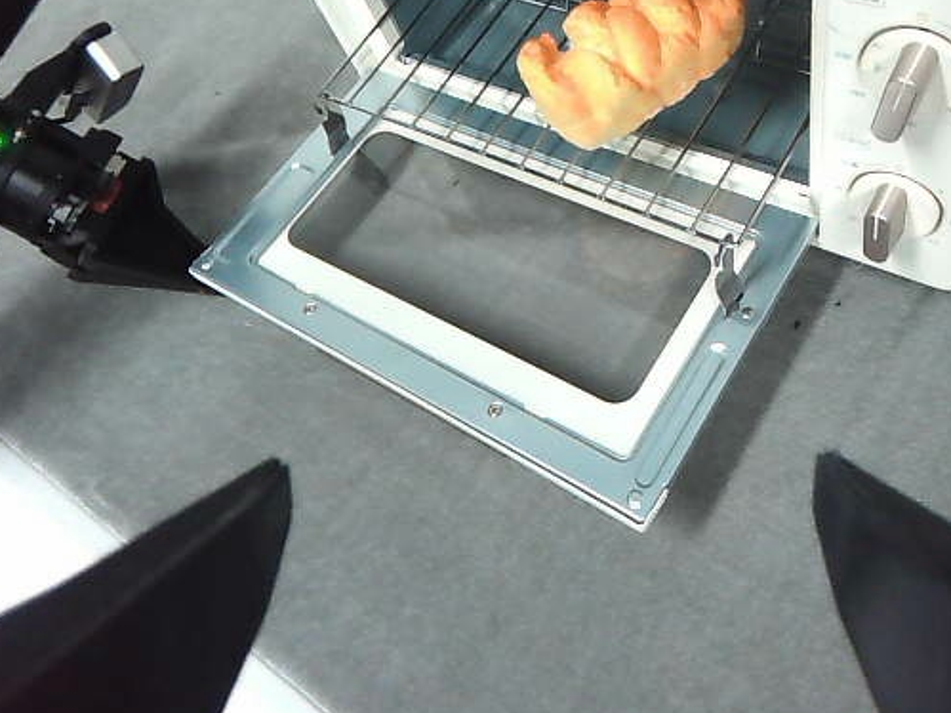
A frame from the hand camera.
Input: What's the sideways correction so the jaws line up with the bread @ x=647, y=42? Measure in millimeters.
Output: Estimate: 43 mm right.
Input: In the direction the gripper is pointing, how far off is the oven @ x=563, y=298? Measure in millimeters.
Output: It's 322 mm.
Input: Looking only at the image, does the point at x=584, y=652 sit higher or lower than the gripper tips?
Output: In the image, the point at x=584, y=652 appears lower than the gripper tips.
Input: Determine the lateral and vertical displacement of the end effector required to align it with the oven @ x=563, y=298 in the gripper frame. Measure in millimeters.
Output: Move 6 mm right and 105 mm down.
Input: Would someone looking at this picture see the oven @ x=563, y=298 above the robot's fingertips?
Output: Yes.
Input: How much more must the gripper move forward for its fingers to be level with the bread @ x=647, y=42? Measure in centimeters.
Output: It's 29.5 cm.
